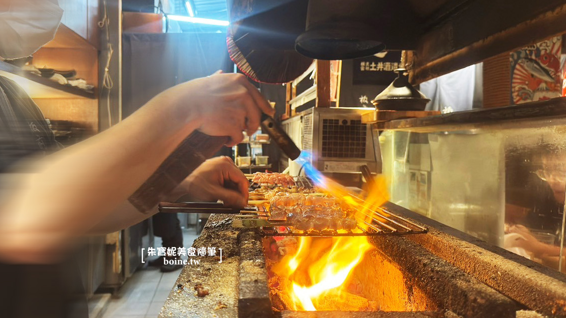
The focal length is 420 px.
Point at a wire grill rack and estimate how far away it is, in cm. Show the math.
Location: (363, 215)
Opposite edges: (243, 219), (427, 228)
Span in pixels = sqrt((427 - 243)^2 + (228 - 219)^2) = 184 px
Real span ≈ 34.1 cm
Distance = focal length * real span / span in pixels = 420 * 34.1 / 184 = 77.8 cm
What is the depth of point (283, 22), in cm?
94.2
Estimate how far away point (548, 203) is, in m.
0.806
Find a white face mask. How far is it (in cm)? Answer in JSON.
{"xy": [19, 26], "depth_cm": 61.8}
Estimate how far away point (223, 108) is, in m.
0.513
